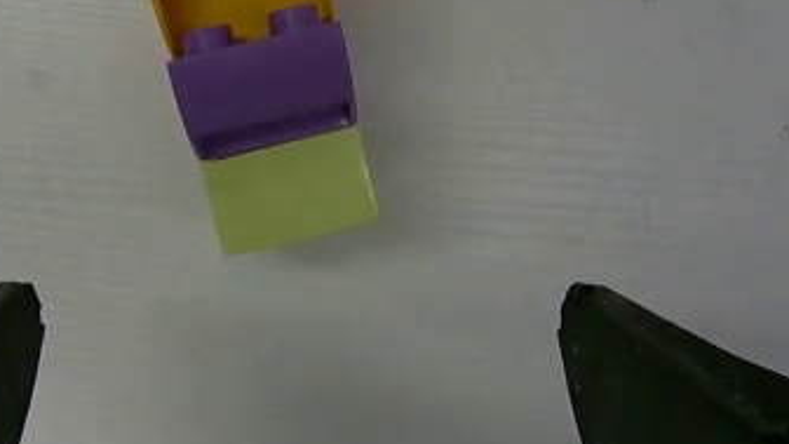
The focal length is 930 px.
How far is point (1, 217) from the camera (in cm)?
22.5
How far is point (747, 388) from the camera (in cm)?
9.6
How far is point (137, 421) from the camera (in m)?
0.229
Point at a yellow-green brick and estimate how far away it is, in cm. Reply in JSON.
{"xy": [306, 189], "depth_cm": 17.8}
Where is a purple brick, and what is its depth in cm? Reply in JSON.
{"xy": [273, 90], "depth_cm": 16.5}
